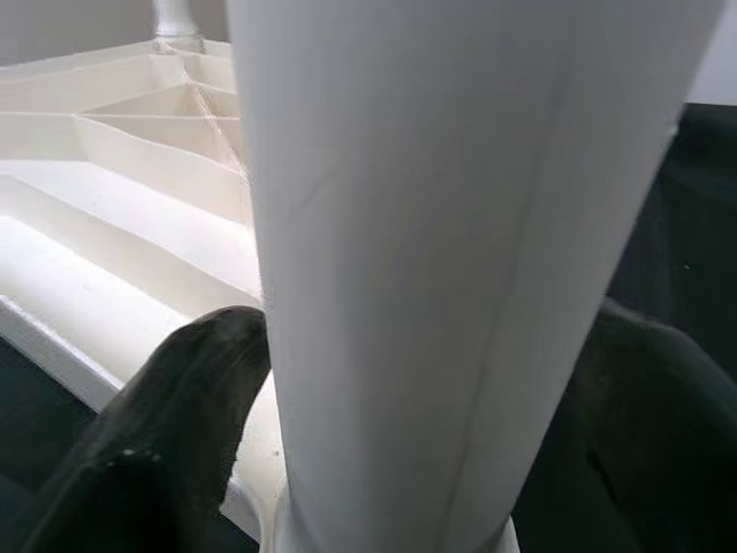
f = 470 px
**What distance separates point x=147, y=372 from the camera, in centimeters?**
It's about 6.4 centimeters away.

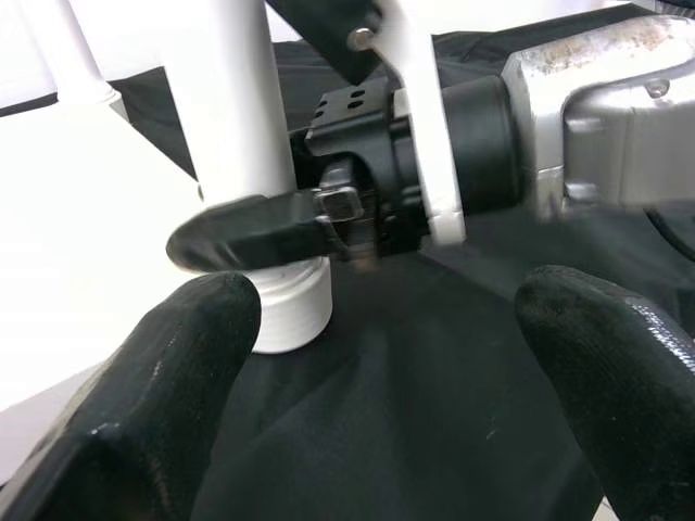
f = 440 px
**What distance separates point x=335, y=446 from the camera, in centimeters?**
It's about 17.9 centimeters away.

